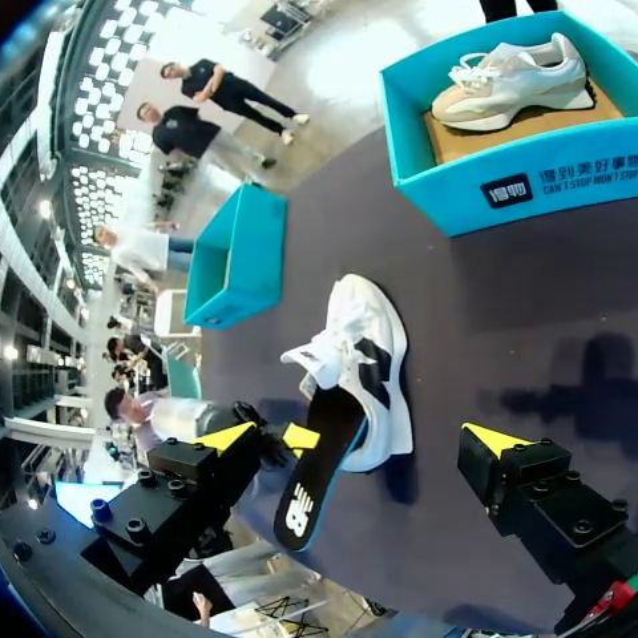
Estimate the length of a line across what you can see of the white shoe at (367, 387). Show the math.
Actual span ≈ 21.5 cm
Edges: (328, 317), (403, 452)
Span in the image = sqrt((403 - 328)^2 + (452 - 317)^2) = 154 px
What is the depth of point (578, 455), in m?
0.22
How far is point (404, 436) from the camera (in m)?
0.36
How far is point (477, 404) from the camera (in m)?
0.32
